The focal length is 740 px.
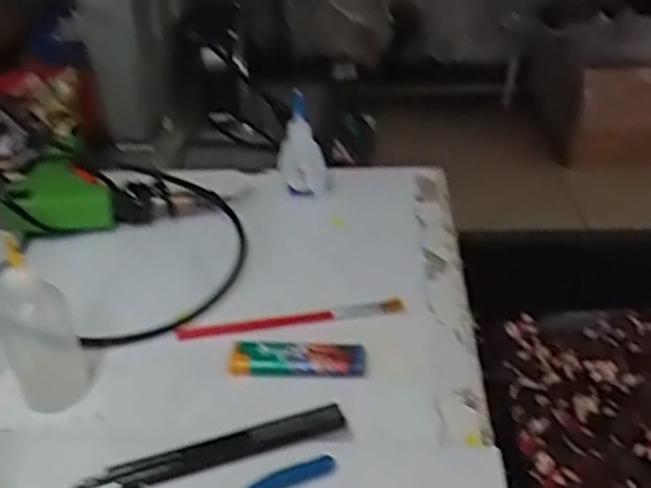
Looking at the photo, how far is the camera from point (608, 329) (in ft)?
2.270

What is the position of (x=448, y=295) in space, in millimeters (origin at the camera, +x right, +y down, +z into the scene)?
(80, 33, 487)

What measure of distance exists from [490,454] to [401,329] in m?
0.108

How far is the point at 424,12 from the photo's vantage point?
2.079 metres

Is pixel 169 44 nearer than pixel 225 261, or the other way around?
pixel 225 261

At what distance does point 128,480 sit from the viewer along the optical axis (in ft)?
1.172

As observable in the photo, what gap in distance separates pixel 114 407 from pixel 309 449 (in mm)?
120

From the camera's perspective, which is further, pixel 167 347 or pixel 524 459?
pixel 524 459

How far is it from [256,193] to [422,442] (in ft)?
0.861

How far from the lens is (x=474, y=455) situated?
1.229 ft

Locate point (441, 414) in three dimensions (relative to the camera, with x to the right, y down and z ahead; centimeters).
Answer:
(6.3, 9.3, 40.6)

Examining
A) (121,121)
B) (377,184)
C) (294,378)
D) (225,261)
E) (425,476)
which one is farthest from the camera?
(121,121)

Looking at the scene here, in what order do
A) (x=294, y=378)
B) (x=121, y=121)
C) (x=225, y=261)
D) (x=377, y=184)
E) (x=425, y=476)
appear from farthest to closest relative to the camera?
(x=121, y=121)
(x=377, y=184)
(x=225, y=261)
(x=294, y=378)
(x=425, y=476)

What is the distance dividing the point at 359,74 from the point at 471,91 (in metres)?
0.339

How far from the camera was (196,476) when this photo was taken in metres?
0.359

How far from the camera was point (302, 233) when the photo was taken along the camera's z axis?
55.1 cm

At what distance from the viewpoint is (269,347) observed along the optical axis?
1.438ft

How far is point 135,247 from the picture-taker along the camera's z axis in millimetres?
553

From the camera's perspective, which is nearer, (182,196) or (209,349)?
(209,349)

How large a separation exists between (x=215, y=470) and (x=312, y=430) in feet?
0.173

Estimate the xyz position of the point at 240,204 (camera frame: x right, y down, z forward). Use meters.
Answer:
(-0.066, -0.030, 0.572)

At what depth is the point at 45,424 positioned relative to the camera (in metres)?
0.403

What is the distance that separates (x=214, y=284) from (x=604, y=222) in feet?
7.064
